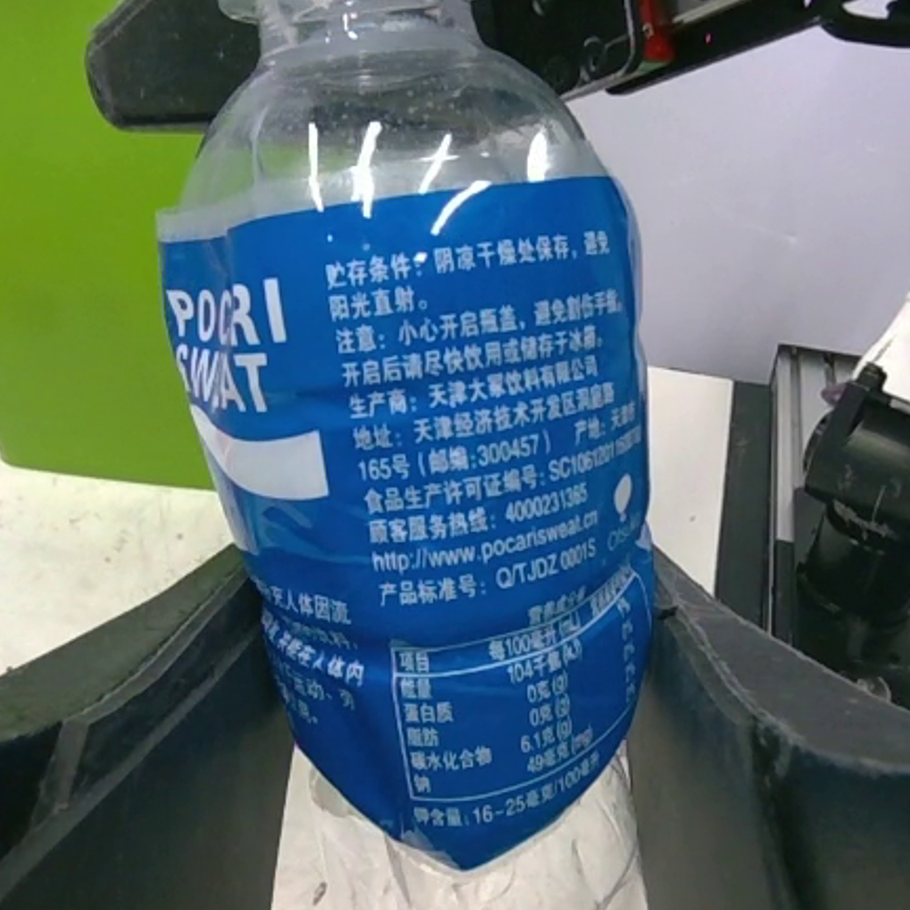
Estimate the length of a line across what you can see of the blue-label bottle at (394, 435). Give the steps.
Real span ≈ 4.9 cm
Edges: (202, 444), (647, 425)
Span in pixels = √((647 - 202)² + (444 - 425)²) = 445 px
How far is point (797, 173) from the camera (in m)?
0.729
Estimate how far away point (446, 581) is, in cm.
9.0
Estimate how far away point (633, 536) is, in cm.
10.3
